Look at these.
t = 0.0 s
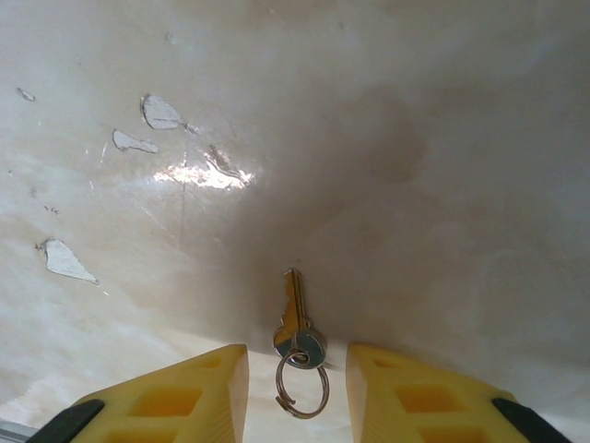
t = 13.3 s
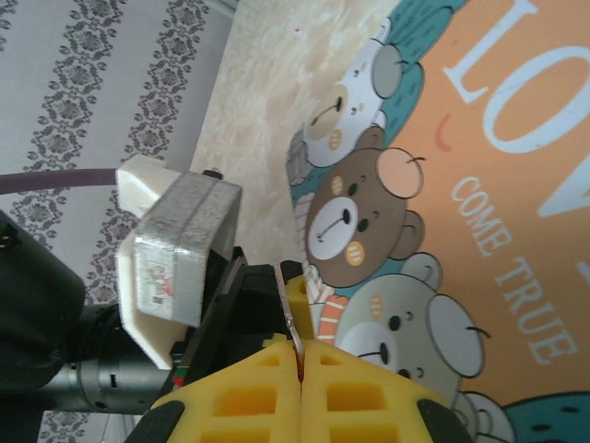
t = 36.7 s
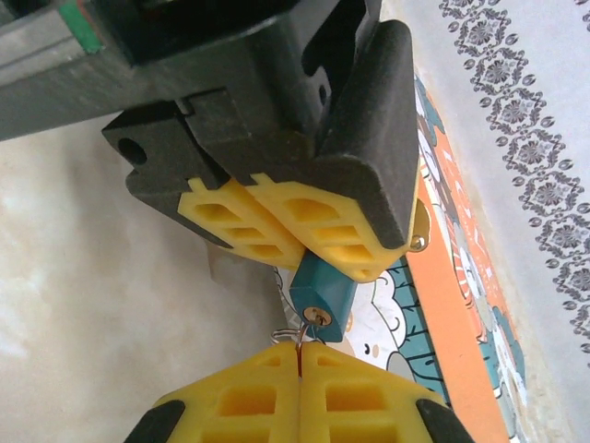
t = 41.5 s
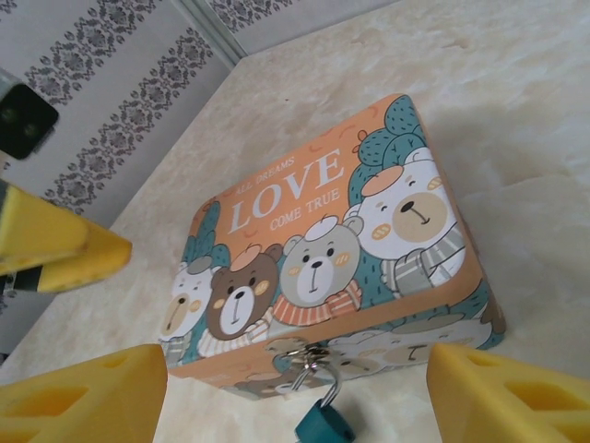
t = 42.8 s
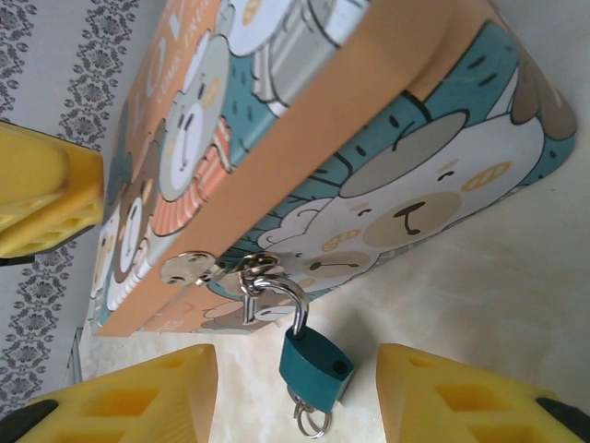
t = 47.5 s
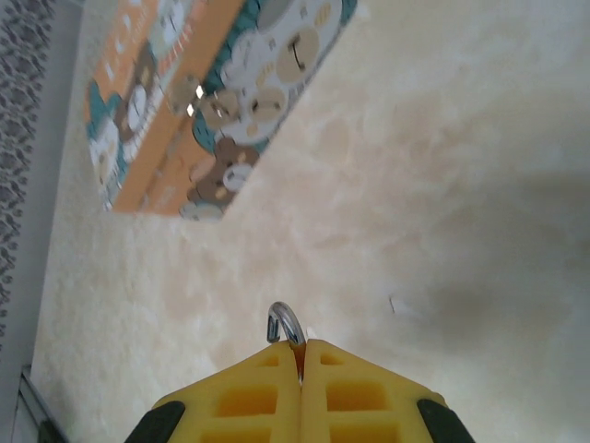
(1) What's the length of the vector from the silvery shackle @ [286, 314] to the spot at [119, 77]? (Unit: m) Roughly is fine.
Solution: 0.20 metres
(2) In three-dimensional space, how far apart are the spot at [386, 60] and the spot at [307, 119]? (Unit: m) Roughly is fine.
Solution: 0.05 metres
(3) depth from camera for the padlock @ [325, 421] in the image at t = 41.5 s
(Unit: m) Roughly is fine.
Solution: 0.17 metres
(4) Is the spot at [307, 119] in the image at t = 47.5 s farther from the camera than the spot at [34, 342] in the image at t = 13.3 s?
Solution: yes
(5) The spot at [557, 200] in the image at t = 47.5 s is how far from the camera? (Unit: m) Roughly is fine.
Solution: 0.12 metres
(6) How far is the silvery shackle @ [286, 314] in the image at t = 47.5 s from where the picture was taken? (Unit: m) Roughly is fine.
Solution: 0.10 metres
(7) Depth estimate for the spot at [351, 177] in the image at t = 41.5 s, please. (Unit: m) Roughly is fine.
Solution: 0.19 metres
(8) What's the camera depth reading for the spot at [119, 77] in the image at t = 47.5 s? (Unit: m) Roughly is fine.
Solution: 0.22 metres
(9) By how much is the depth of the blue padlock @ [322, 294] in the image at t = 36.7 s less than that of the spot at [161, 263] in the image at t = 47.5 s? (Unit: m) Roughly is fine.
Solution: 0.21 metres
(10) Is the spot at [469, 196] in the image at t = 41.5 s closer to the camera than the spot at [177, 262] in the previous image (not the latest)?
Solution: no
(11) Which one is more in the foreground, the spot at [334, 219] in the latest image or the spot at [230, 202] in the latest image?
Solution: the spot at [334, 219] in the latest image
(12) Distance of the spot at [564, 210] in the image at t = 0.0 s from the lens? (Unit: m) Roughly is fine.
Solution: 0.06 metres
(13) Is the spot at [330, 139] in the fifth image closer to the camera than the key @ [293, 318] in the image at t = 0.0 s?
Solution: yes
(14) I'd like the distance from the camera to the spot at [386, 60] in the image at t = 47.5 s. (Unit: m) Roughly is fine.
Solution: 0.17 metres
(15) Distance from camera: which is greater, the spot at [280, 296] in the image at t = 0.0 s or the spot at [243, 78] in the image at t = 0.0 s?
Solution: the spot at [280, 296] in the image at t = 0.0 s
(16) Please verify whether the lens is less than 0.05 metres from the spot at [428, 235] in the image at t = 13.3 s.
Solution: no
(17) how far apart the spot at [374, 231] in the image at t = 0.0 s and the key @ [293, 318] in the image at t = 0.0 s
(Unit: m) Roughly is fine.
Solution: 0.03 metres
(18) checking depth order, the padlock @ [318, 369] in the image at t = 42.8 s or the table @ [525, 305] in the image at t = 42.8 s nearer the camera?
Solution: the table
